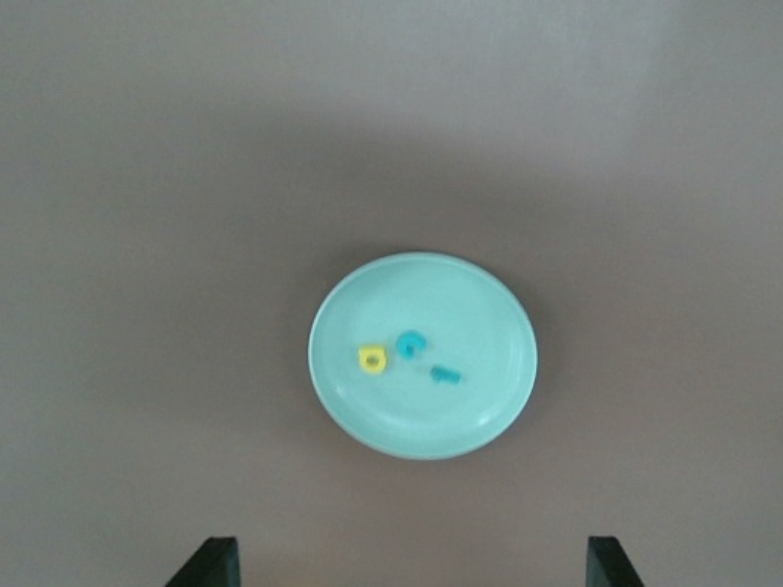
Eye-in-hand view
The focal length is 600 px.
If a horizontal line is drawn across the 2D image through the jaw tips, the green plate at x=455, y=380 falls above it.
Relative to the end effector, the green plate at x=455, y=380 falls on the right.
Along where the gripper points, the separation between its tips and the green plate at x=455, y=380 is 0.38 metres.
